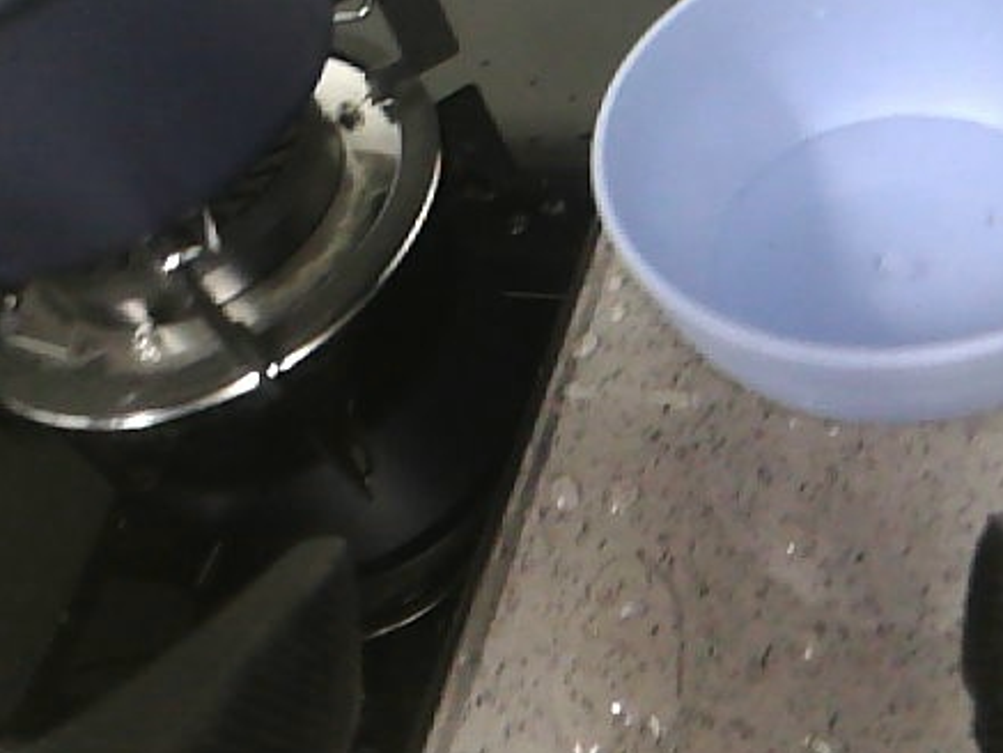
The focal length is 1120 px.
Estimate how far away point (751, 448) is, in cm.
30.7
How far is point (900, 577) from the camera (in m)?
0.277
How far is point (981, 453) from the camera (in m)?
0.292
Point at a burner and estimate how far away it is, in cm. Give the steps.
Position in the image: (157, 336)
Edge pixels: (26, 415), (437, 125)
Size in pixels = √((437 - 26)² + (415 - 125)²) = 503 px
Physical size ≈ 15.8 cm
Distance from the camera = focal length × physical size / size in pixels = 1120 × 15.8 / 503 = 35.2 cm
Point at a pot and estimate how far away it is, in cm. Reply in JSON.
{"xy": [131, 10], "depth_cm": 26.9}
